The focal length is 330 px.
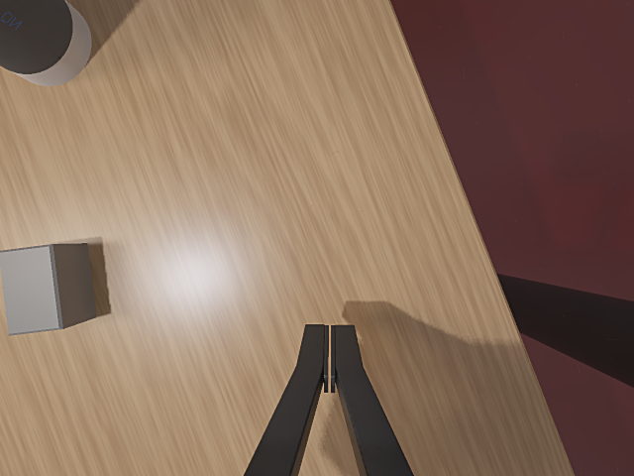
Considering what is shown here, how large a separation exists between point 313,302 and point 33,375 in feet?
0.57

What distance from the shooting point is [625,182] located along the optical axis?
903mm

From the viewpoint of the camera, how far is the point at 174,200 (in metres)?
0.20

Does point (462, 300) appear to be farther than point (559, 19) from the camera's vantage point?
No

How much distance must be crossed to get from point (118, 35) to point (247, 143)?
0.332ft

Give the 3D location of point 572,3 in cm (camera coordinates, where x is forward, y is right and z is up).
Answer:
(90.6, 69.0, 63.4)

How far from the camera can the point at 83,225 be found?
0.20 meters

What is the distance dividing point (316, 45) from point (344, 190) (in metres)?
0.09

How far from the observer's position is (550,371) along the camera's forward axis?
2.977 ft

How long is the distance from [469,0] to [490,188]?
0.52m

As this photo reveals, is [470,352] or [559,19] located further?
[559,19]

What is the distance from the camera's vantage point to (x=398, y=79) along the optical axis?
197mm

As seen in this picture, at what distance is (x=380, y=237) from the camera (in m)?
0.20

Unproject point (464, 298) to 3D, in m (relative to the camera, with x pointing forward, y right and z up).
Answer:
(0.196, 0.086, -0.036)

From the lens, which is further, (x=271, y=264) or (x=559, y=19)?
(x=559, y=19)

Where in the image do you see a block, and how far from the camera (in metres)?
[47,288], 0.173 metres

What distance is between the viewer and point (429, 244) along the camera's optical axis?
0.643 feet

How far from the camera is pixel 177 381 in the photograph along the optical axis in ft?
0.66
